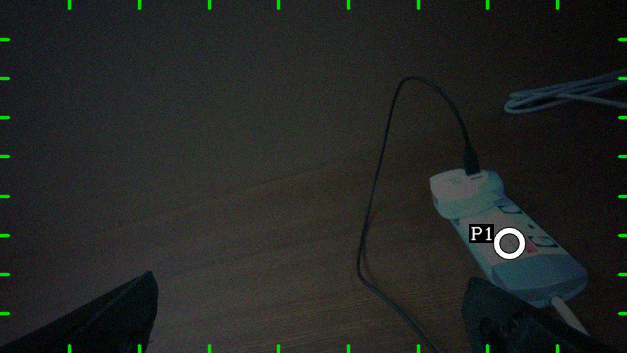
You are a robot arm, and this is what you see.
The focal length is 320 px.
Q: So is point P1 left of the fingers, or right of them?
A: right
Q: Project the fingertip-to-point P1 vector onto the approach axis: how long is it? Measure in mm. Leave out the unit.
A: 168
